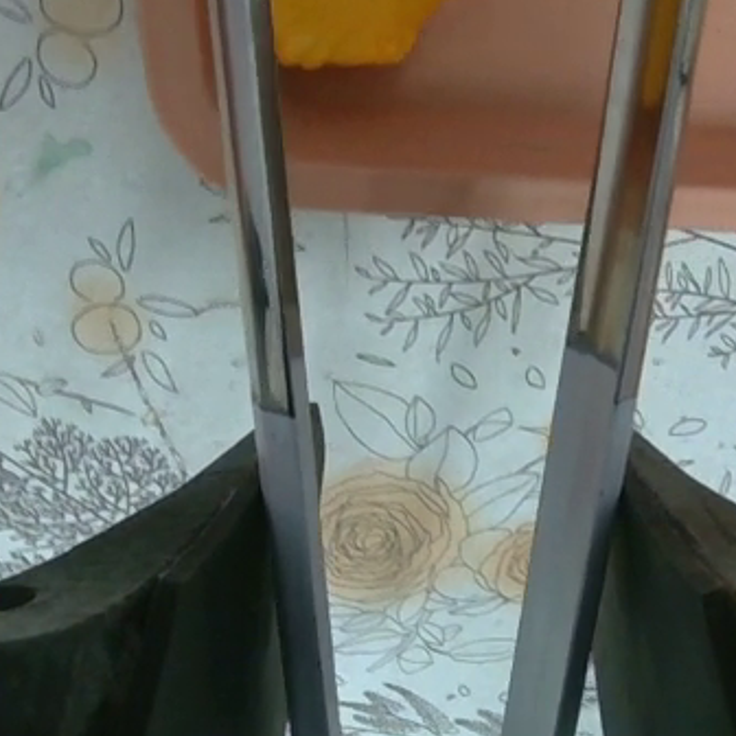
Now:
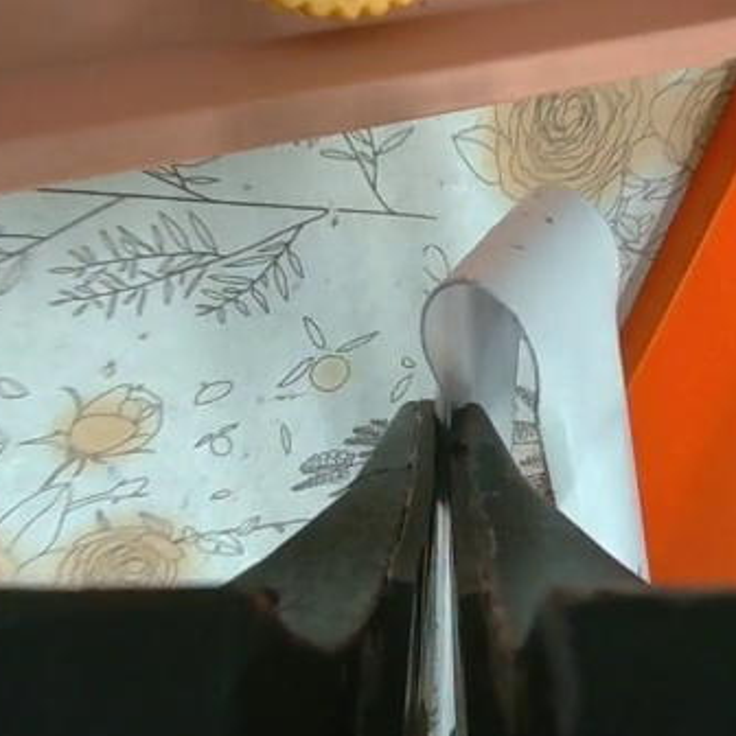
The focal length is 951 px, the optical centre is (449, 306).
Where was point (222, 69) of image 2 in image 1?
out of view
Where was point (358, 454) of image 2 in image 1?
out of view
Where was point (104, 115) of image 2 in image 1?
out of view
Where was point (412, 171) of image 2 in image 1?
out of view
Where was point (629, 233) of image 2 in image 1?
out of view
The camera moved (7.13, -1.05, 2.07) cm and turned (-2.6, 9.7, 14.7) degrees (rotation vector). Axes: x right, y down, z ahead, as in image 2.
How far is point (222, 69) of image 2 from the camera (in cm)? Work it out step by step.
Same point in image 1: out of view, so can't triangulate
Depth ~ 14.5 cm
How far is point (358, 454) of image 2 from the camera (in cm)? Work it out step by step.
Same point in image 1: out of view, so can't triangulate
Depth ~ 22.4 cm
